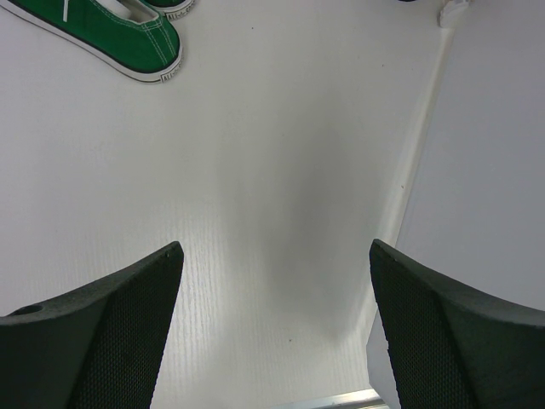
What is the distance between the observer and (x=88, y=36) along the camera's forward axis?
30.7 centimetres

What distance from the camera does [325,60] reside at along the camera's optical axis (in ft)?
1.184

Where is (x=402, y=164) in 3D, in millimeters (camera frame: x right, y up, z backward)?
(136, 45, -363)

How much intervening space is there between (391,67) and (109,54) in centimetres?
29.2

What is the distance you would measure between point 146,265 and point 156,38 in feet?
0.812

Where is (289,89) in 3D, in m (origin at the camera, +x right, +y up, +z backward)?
(0.013, 0.123, -0.354)

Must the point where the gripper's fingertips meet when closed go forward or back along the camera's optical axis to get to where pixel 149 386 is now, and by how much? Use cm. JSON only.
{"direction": "back", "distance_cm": 3.9}

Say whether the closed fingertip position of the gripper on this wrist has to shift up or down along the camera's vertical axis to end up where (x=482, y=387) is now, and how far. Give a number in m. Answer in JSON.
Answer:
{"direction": "down", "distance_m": 0.019}

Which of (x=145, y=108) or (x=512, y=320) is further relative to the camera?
(x=145, y=108)

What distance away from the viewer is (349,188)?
35.4 centimetres

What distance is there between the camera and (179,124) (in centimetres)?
33.8

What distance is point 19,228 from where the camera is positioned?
0.312 m

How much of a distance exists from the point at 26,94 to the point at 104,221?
14.6 centimetres

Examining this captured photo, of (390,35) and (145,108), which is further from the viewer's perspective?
(390,35)

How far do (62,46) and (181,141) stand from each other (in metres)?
0.152

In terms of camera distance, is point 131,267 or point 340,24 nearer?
point 131,267

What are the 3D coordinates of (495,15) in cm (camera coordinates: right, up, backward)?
(25.3, 22.1, -38.4)

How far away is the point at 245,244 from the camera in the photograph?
1.104 ft

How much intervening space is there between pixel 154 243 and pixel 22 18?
0.255 meters

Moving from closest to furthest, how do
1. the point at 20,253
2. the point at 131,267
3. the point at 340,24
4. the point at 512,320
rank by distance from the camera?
the point at 512,320, the point at 131,267, the point at 20,253, the point at 340,24

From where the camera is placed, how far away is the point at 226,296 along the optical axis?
0.331 m

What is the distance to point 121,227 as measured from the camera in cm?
32.3

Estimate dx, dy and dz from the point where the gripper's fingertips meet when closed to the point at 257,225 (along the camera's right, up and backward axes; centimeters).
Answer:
(-1.9, -0.1, -19.0)

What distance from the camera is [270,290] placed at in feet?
1.103

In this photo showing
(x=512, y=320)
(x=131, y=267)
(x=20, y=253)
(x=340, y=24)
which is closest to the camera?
(x=512, y=320)

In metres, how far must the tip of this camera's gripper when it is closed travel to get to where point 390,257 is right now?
0.052

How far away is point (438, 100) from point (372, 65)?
85 millimetres
